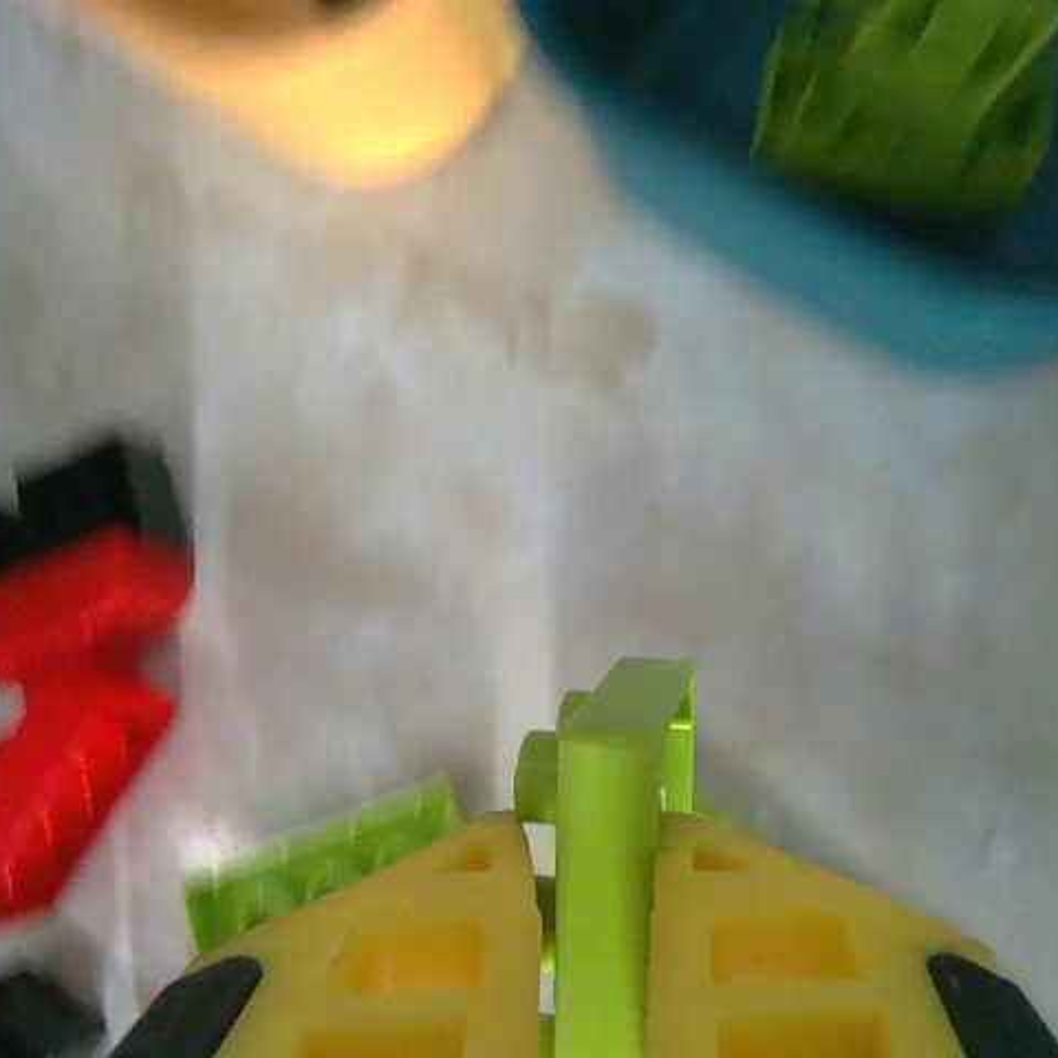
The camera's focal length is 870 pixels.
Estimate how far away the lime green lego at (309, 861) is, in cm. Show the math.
True size ~ 6.4 cm
Edges: (188, 917), (453, 796)
Apparent size = sqrt((453 - 188)**2 + (917 - 796)**2) = 291 px
Depth = focal length * true size / apparent size = 870 * 6.4 / 291 = 19.1 cm
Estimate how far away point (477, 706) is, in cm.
21.8
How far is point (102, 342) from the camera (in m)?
0.256
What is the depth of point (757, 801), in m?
0.203
